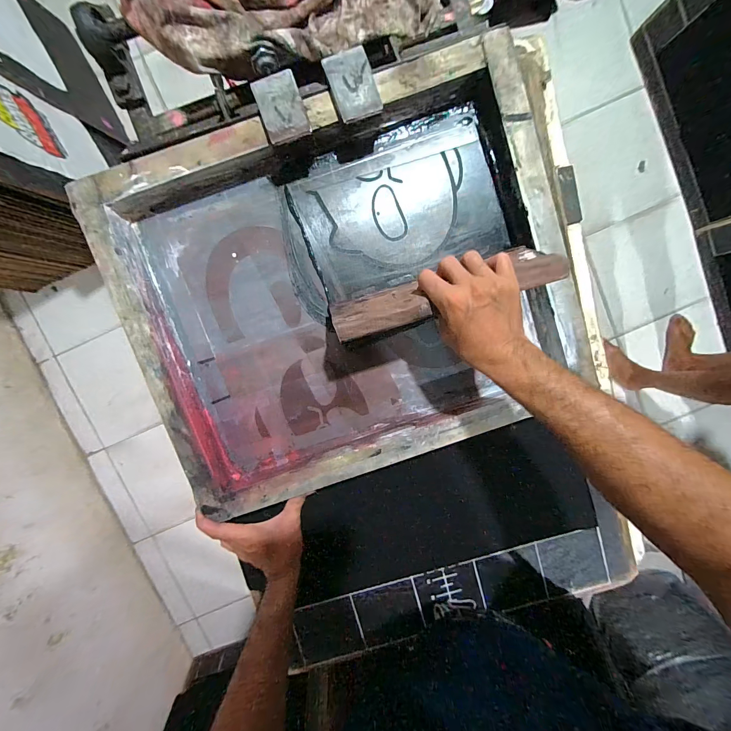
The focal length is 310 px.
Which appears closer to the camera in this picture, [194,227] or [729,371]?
[194,227]

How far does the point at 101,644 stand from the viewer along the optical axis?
1090 millimetres

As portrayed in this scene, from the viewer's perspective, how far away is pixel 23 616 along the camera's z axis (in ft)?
3.086

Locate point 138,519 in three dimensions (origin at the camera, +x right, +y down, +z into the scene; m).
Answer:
(-0.948, 0.644, 1.314)

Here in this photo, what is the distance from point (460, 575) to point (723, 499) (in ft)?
1.218

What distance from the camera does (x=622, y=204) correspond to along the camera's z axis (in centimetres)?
116.0

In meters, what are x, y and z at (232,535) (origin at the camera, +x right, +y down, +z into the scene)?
(-0.183, 0.235, 0.435)

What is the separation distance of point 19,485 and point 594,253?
2.152 m

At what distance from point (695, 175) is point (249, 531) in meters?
1.721

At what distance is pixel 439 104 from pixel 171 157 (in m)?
0.345

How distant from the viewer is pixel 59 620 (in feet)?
3.344

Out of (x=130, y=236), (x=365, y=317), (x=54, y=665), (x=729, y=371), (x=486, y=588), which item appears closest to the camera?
(x=365, y=317)

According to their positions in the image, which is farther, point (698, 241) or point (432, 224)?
point (698, 241)

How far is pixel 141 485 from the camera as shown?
1.337m

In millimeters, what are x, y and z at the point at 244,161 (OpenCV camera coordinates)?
(-156, -263, 406)

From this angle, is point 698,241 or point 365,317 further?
point 698,241

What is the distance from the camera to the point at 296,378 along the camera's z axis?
1.508 feet

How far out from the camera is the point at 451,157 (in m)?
0.431

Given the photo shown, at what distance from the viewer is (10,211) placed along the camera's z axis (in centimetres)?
88.1

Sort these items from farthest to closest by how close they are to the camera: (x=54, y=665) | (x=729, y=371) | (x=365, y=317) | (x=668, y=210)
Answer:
(x=668, y=210) → (x=54, y=665) → (x=729, y=371) → (x=365, y=317)

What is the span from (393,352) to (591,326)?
0.298m

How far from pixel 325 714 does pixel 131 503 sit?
128.4cm

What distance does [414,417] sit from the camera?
46.9 centimetres
